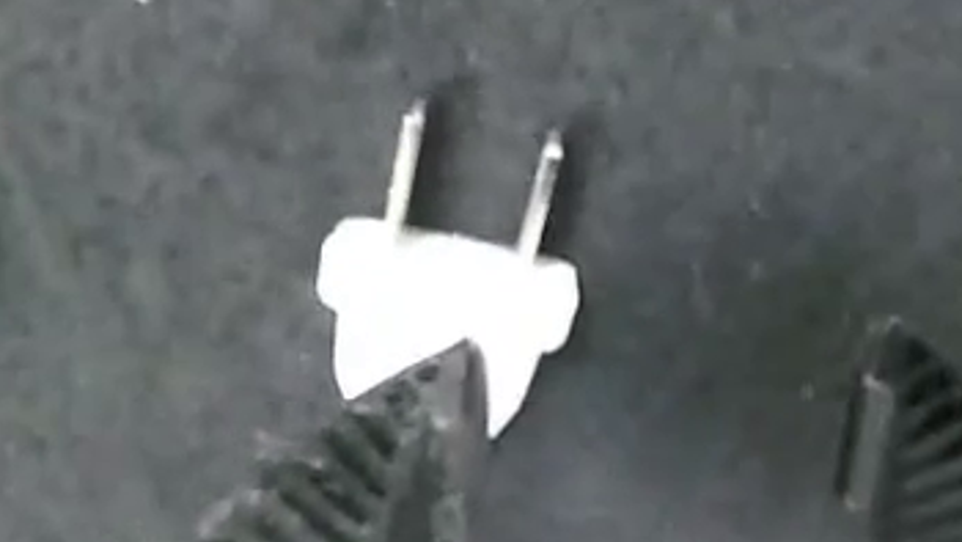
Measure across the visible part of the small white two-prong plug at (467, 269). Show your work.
True size ≈ 2.5 cm
Endpoints: (331, 233), (578, 299)
Size in the image = √((578 − 331)² + (299 − 233)²) = 256 px
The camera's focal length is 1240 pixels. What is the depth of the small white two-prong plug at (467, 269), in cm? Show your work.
Distance = focal length × true size / size in the image = 1240 × 2.5 / 256 = 12.1 cm
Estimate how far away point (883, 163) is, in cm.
12.0
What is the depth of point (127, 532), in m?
0.14
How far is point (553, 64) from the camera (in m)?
0.12
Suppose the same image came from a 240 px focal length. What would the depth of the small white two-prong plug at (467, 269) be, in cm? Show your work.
Distance = focal length × true size / size in the image = 240 × 2.5 / 256 = 2.3 cm
